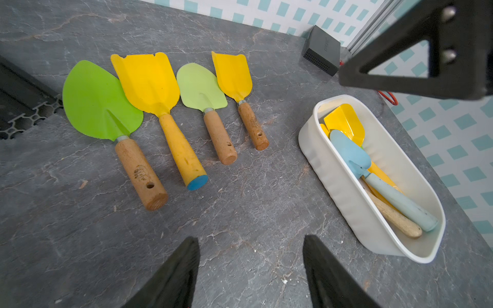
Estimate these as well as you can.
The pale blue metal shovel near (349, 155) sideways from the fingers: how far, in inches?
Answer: 7.5 in right
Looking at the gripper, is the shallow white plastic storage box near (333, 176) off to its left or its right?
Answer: right
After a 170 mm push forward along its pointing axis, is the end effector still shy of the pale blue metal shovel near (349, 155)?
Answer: yep
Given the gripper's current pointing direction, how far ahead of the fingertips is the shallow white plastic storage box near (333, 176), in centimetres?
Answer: approx. 15.2 cm
